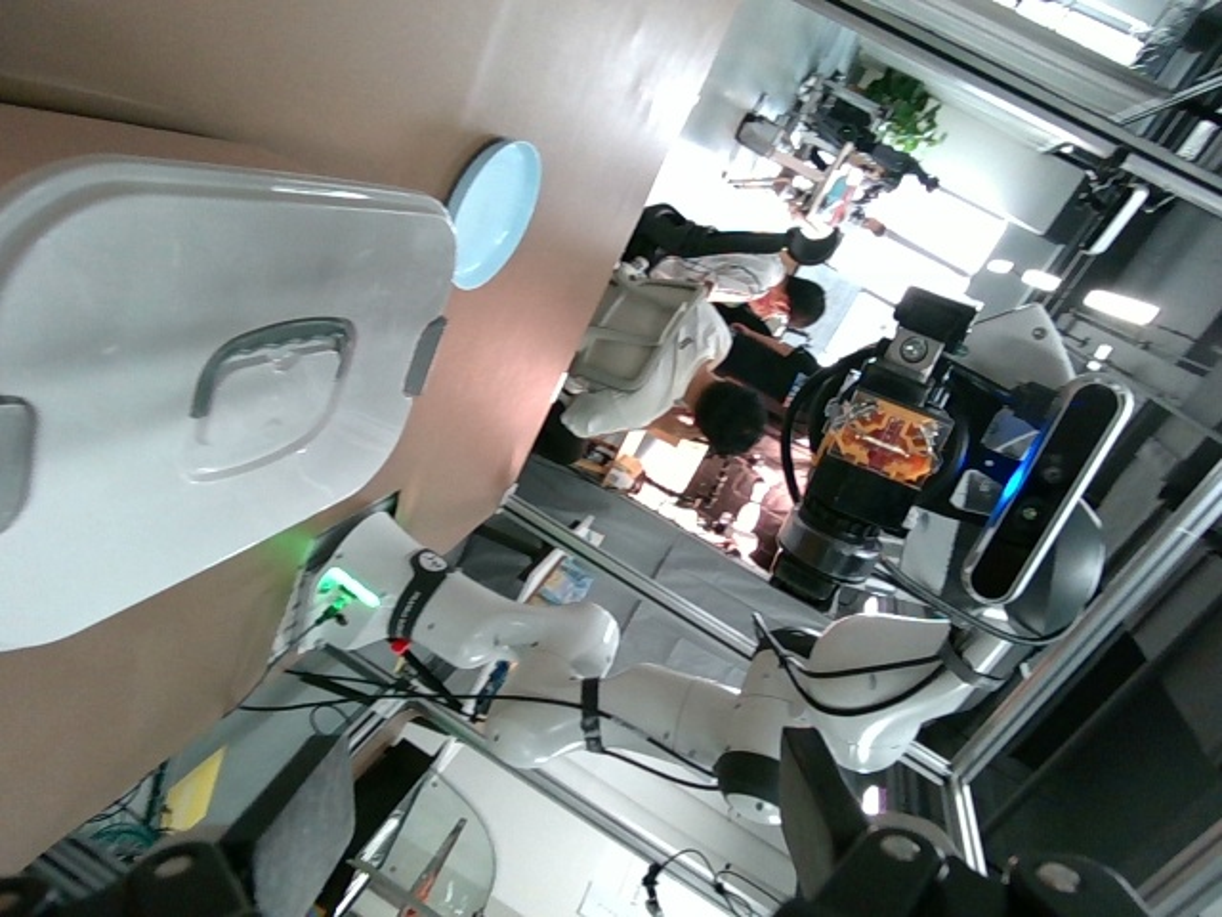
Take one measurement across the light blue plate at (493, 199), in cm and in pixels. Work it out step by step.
Physical span ~ 18.1 cm
Edge pixels: (456, 286), (520, 141)
Span in the image = sqrt((520 - 456)**2 + (286 - 141)**2) = 158 px
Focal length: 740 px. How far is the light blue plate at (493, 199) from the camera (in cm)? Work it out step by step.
Depth = focal length * physical span / span in the image = 740 * 18.1 / 158 = 84.8 cm
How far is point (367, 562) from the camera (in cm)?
100.4
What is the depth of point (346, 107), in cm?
57.9
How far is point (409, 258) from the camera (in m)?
0.481
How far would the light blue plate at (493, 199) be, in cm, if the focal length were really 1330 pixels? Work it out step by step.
Depth = focal length * physical span / span in the image = 1330 * 18.1 / 158 = 152.4 cm
